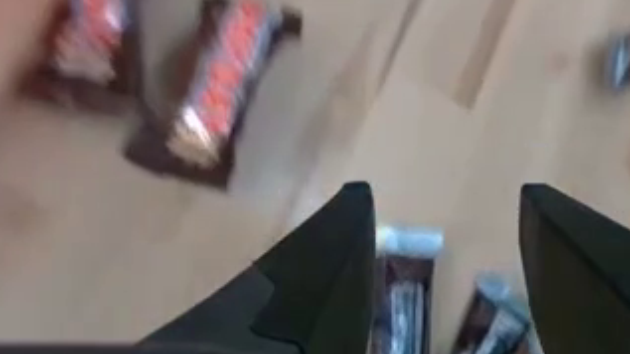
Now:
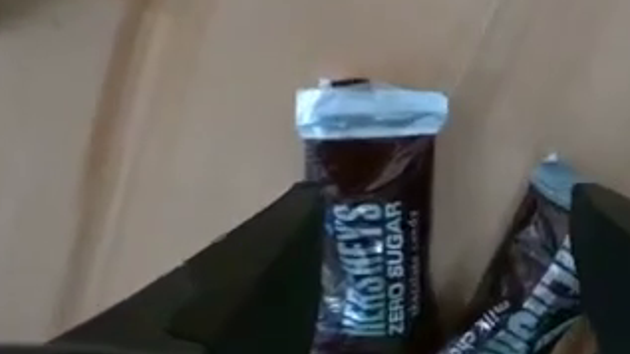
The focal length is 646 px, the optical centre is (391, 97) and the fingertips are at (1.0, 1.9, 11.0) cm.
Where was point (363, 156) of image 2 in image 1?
[405, 263]
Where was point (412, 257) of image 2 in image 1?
[425, 324]
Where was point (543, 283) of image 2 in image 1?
[489, 333]
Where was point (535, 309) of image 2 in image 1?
[486, 350]
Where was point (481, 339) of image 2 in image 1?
out of view
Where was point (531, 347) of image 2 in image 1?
out of view
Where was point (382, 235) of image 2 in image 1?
[412, 307]
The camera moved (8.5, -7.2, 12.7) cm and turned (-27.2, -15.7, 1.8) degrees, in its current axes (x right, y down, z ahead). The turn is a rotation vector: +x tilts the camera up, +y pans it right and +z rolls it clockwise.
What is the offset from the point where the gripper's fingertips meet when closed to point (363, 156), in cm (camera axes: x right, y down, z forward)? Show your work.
Match in image 1: (405, 263)
Lens distortion: small
With the camera's turn undone = (405, 263) rotated by (27.2, 15.7, -1.8) degrees = (591, -55)
Parallax in x = 591 − 363 = 228 px
Pixels from centre = 591 − 391 = 200 px
Depth = (focal length × move right − pixels from centre × move ahead) / parallax = (646 × 8.5 − 200 × 12.7) / 228 = (5491 − 2540) / 228 = 2951 / 228 = 12.9 cm
Right of the camera = (x − centre x) × depth / focal length = (363 − 391) × 12.9 / 646 = -0.6 cm
Down from the camera = (y − centre y) × depth / focal length = (156 − 97) × 12.9 / 646 = 1.2 cm
From the fingertips = (right, down, depth) − fingertips = (-0.6, 1.2, 12.9) − (1.0, 1.9, 11.0) = (-1.6, -0.7, 1.9) cm
Between the fingers? no
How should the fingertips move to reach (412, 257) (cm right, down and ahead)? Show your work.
Match in image 1: (425, 324)
Lens distortion: small
With the camera's turn undone = (425, 324) rotated by (27.2, 15.7, -1.8) degrees = (609, 6)
Parallax in y = 6 − 257 = -251 px
Pixels from centre = 6 − 97 = -91 px
Depth = (focal length × move down − pixels from centre × move ahead) / parallax = (646 × (-7.2) − (-91) × 12.7) / (-251) = (-4651.2 − (-1155.7)) / (-251) = -3495.5 / (-251) = 13.9 cm
Right of the camera = (x − centre x) × depth / focal length = (412 − 391) × 13.9 / 646 = 0.5 cm
Down from the camera = (y − centre y) × depth / focal length = (257 − 97) × 13.9 / 646 = 3.4 cm
From the fingertips = (right, down, depth) − fingertips = (0.5, 3.4, 13.9) − (1.0, 1.9, 11.0) = (-0.5, 1.5, 2.9) cm
Between the fingers? no
